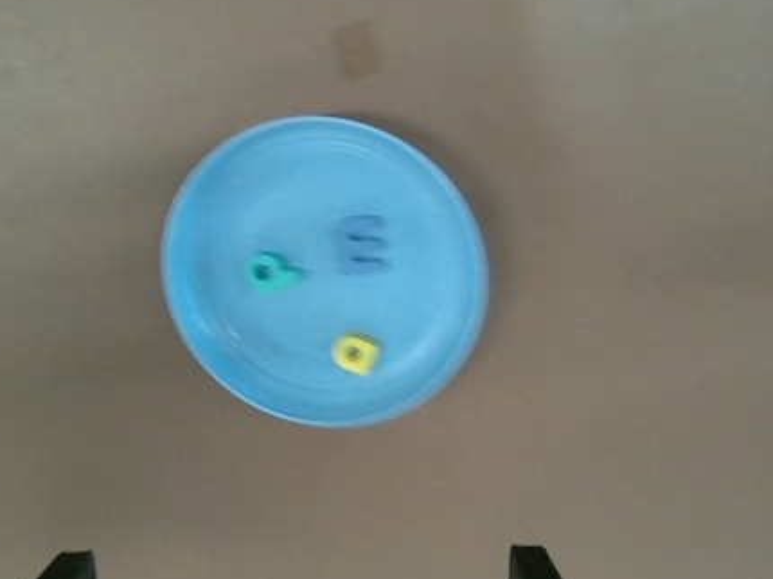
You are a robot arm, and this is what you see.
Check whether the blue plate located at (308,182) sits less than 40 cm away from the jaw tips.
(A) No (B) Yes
B

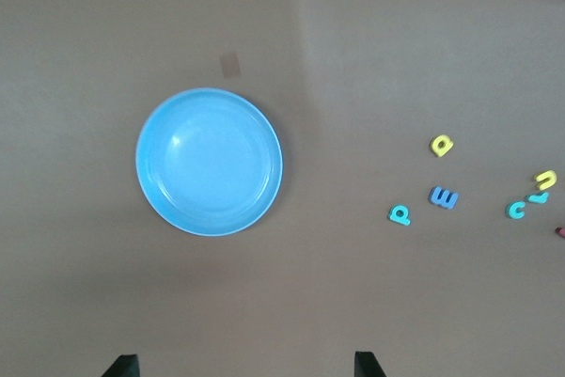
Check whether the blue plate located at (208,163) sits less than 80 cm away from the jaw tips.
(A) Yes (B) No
A

